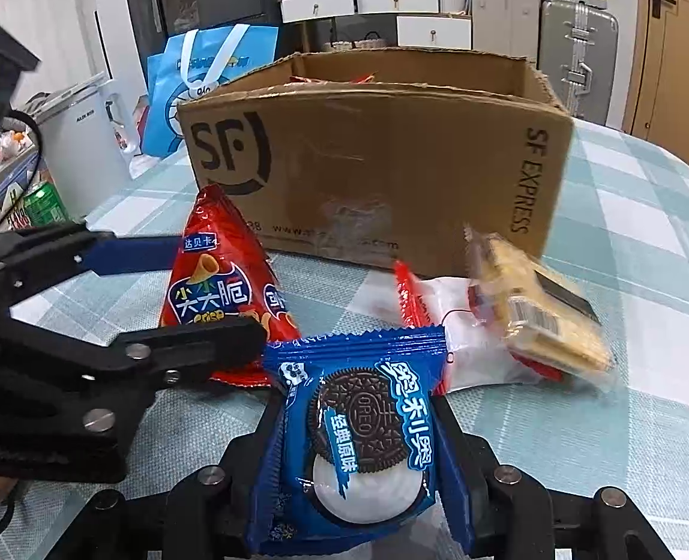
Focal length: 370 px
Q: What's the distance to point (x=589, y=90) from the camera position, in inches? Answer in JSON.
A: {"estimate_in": 49}
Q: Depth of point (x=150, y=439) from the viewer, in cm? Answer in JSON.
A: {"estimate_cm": 15}
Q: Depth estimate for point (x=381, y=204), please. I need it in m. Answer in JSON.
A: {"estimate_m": 0.18}
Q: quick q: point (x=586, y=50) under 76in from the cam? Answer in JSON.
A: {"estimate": true}
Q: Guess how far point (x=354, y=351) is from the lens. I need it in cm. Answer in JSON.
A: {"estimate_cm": 9}
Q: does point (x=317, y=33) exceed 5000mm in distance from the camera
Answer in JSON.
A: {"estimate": false}
